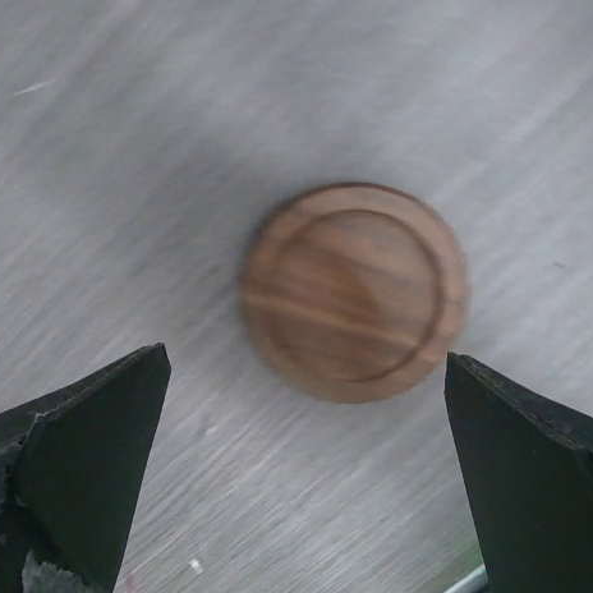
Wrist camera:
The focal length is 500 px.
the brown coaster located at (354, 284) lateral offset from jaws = Right 1.9 centimeters
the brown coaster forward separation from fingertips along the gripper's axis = 5.0 centimeters
